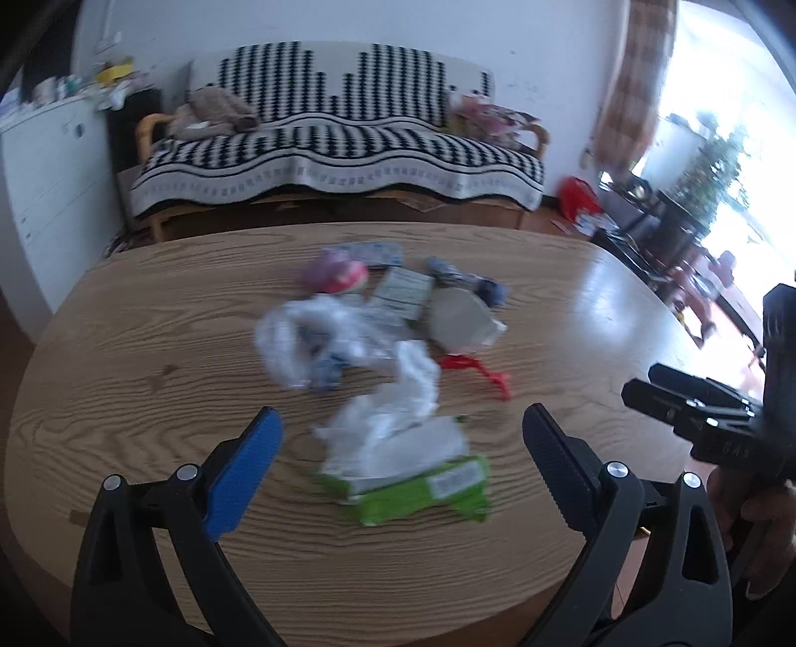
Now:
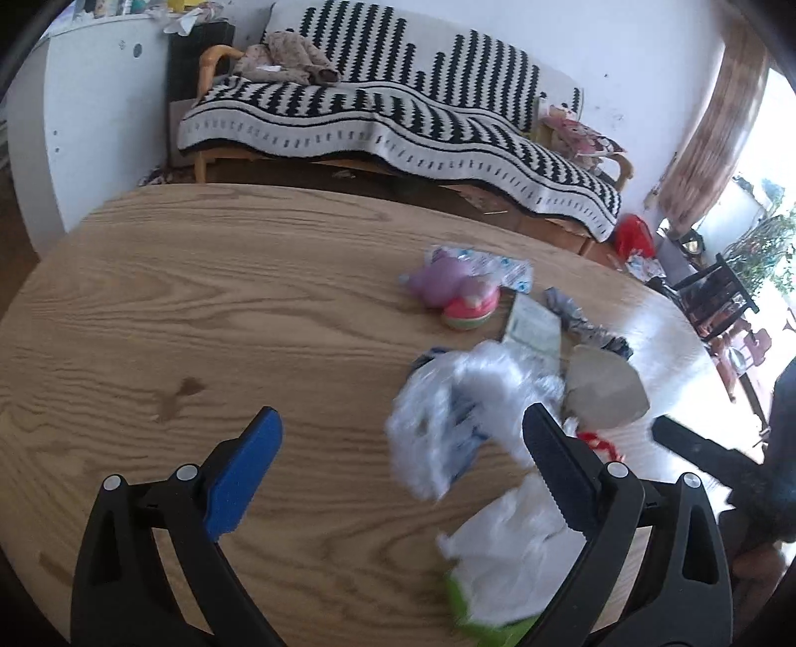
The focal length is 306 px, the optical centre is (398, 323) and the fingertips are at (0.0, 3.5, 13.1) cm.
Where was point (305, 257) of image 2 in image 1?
[235, 278]
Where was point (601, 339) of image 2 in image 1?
[469, 284]
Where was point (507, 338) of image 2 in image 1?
[375, 298]
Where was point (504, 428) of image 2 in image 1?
[350, 350]
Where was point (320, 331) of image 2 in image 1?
[246, 322]
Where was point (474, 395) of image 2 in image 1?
[316, 328]
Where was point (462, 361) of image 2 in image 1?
[294, 305]
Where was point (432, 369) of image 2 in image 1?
[277, 311]
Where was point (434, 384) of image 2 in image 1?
[275, 321]
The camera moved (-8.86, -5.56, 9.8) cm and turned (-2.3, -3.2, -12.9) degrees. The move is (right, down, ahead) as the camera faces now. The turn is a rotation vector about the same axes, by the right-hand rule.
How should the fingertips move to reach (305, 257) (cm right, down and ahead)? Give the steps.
In image 1: (235, 278)
Lens distortion: too large to triangulate
Estimated depth: about 26.6 cm
Right of the camera: about -8.6 cm
Down from the camera: about -6.0 cm
From the fingertips = (right, down, depth) - fingertips = (-8.6, -6.0, 26.6) - (0.0, 3.5, 13.1) = (-8.6, -9.5, 13.5) cm
Would the fingertips close on that exact spot? no
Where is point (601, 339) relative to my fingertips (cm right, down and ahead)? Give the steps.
In image 1: (469, 284)
Lens distortion: too large to triangulate
Estimated depth: about 26.4 cm
Right of the camera: about 20.7 cm
Down from the camera: about 1.7 cm
From the fingertips = (right, down, depth) - fingertips = (20.7, 1.7, 26.4) - (0.0, 3.5, 13.1) = (20.7, -1.8, 13.3) cm
Would the fingertips close on that exact spot? no
